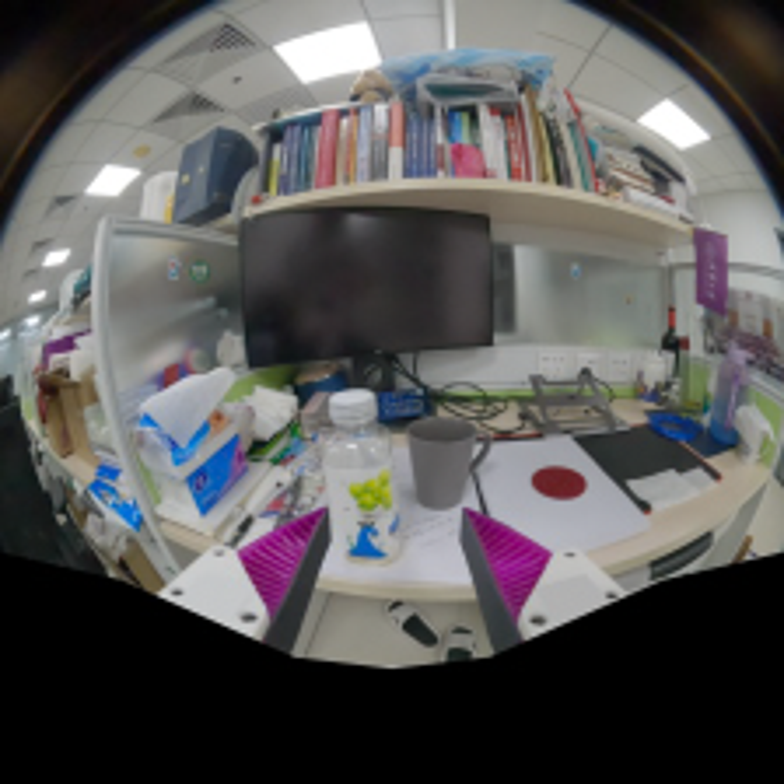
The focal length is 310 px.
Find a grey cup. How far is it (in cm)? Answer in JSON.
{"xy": [442, 460], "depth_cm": 34.4}
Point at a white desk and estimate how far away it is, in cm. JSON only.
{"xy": [414, 554], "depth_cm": 30.0}
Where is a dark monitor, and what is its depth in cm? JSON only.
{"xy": [365, 281], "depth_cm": 58.0}
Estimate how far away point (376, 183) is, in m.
0.446
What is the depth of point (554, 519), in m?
0.312
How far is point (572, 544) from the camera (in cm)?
26.6
